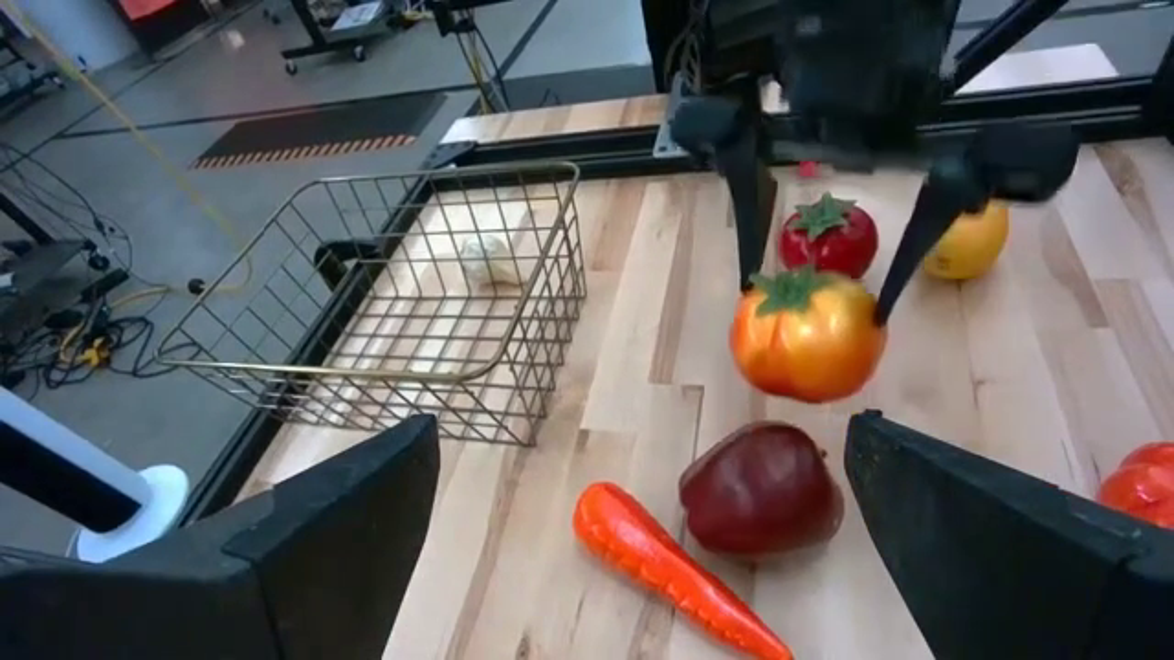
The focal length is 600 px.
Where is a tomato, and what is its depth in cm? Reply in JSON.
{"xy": [804, 332], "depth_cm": 29.8}
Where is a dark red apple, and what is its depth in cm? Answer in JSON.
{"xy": [760, 492], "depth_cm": 30.6}
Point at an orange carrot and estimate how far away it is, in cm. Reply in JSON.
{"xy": [620, 532], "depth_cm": 34.2}
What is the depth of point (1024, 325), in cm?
41.0
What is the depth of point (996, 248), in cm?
42.3
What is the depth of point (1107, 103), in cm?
53.2
